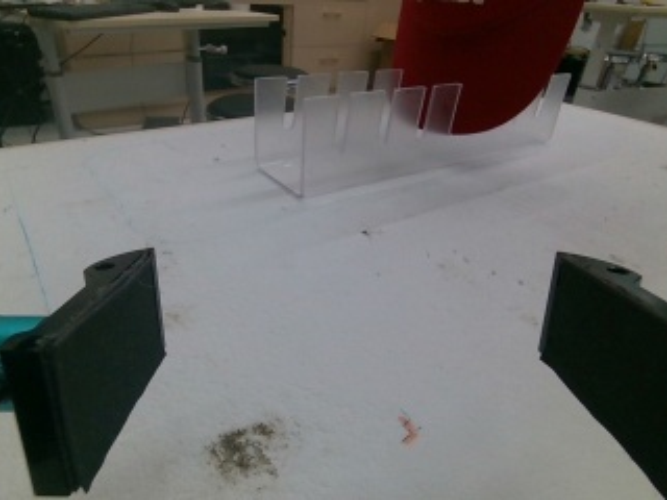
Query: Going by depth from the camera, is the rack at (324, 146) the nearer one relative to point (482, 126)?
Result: Yes
